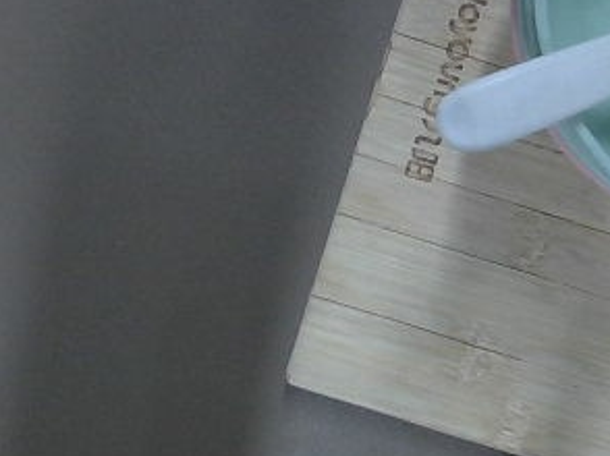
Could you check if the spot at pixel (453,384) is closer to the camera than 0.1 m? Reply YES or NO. NO
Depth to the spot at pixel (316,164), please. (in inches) 13.8
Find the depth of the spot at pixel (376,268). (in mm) 341
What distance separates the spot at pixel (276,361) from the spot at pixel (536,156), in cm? 12.0
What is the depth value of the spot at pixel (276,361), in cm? 35.6
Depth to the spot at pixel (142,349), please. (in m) 0.361
